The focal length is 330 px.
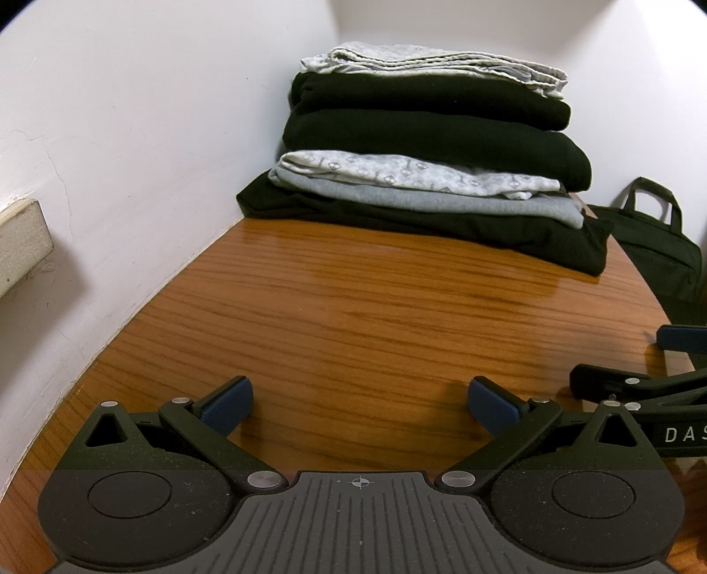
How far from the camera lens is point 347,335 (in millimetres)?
174

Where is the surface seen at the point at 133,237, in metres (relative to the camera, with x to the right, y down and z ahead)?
(-0.146, -0.041, 0.172)

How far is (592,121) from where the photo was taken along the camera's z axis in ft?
1.367

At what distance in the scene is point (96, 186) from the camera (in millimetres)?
135

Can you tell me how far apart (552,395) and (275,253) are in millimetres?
206

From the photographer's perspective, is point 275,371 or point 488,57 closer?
point 275,371

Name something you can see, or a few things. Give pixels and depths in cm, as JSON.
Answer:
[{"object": "tabletop", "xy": [376, 318], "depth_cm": 18.6}, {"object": "white wall", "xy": [133, 133], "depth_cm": 15.0}]

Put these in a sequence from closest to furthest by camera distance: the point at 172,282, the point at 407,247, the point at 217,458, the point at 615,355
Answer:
1. the point at 217,458
2. the point at 615,355
3. the point at 172,282
4. the point at 407,247

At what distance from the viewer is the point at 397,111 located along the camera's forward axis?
10.61 inches

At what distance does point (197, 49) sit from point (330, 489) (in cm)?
28.2

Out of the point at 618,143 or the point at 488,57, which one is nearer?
the point at 488,57

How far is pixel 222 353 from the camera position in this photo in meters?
0.162

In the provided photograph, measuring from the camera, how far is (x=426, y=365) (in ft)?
0.519

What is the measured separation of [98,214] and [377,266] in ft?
0.613

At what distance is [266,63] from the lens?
0.853ft

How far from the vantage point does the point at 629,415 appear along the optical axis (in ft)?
0.223

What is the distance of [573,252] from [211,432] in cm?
27.9

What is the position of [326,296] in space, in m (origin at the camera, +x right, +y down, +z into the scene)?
(-0.021, -0.003, 0.200)
